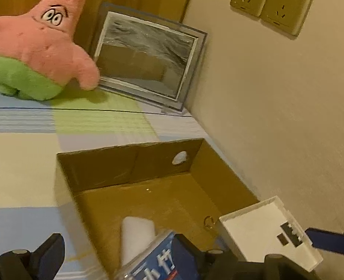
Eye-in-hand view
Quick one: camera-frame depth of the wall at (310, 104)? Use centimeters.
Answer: 35.8 cm.
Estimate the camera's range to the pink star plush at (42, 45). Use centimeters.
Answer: 37.9 cm.
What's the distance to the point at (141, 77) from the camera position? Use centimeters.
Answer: 54.1 cm.
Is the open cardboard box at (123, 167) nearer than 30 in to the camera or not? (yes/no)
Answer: Yes.
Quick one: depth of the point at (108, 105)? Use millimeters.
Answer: 503 mm.
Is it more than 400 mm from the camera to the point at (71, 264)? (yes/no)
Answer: No.
